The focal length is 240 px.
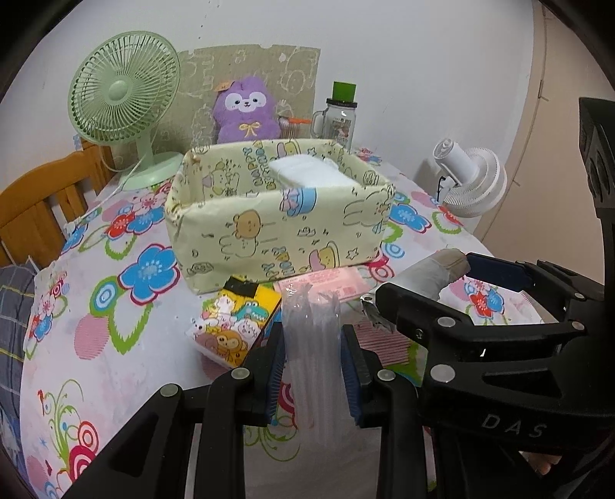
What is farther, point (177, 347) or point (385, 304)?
point (177, 347)

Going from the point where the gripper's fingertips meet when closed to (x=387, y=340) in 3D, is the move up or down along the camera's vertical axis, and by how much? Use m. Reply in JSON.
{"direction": "down", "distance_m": 0.030}

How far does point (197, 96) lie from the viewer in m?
0.414

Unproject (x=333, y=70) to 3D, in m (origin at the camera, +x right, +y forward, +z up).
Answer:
(0.061, 0.462, 0.529)

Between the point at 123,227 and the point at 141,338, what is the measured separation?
0.705 feet

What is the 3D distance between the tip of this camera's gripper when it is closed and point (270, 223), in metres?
0.086

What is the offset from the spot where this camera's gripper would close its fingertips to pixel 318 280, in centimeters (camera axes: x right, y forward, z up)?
(0.9, 9.8, 2.3)

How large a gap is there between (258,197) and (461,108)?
0.963 m

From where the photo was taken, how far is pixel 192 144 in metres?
0.501

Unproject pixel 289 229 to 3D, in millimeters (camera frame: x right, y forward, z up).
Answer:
(-16, 185, 31)

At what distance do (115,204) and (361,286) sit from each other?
0.448 metres

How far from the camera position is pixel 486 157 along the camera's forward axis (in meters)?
0.579

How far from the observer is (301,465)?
121 mm

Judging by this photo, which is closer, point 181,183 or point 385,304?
point 385,304

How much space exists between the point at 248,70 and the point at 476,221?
1303mm

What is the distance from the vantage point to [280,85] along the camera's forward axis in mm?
464

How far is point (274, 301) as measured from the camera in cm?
19.1

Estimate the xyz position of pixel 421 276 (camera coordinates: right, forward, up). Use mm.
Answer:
(66, 130, -5)

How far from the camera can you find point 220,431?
4.9 centimetres

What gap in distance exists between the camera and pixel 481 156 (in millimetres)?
595

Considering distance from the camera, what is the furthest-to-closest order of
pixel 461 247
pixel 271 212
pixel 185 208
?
pixel 461 247
pixel 271 212
pixel 185 208

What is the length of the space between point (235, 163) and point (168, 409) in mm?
280

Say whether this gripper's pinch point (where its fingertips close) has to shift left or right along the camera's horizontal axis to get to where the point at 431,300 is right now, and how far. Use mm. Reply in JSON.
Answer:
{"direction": "right", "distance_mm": 54}

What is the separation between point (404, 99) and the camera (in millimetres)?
568

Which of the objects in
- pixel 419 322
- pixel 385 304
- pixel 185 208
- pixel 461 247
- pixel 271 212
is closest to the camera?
pixel 419 322

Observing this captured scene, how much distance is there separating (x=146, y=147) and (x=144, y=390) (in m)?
0.469

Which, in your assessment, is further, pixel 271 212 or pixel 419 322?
pixel 271 212
